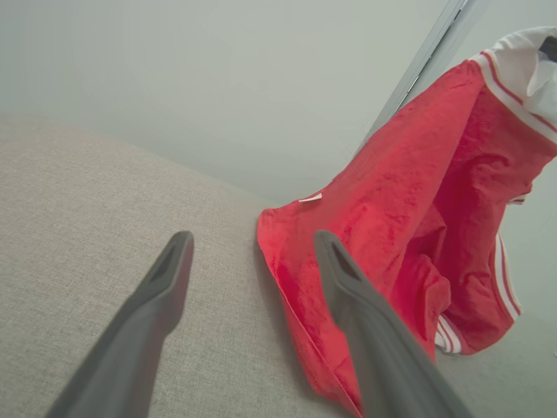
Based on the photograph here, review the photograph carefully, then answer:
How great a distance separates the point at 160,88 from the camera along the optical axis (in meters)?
0.659

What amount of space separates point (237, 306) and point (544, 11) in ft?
2.697

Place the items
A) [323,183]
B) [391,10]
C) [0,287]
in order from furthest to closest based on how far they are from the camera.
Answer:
[323,183], [391,10], [0,287]

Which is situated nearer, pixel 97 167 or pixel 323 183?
pixel 97 167

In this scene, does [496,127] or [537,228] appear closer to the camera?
[496,127]

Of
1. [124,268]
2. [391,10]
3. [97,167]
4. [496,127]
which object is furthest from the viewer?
[391,10]

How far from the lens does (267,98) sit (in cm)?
67.8

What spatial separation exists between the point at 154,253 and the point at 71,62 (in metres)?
0.618

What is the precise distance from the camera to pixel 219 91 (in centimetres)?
66.8

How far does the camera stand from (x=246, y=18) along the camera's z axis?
1.987 ft

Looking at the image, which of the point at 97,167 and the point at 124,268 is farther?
the point at 97,167

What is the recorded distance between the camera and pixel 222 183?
17.95 inches

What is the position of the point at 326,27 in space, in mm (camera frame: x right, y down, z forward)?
(94, -363, 620)

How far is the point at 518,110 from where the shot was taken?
273 millimetres

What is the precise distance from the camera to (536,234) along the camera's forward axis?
86.3 cm

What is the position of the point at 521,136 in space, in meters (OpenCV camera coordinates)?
(0.216, -0.064, 0.280)

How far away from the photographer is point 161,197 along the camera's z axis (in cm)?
33.6

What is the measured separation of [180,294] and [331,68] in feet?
2.202

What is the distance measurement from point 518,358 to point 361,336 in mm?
449

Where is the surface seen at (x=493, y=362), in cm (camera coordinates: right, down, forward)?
(24.6, 17.5, 34.8)

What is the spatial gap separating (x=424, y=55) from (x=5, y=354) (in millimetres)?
784

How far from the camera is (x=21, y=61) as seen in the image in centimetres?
62.1

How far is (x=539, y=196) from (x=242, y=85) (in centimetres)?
80.6
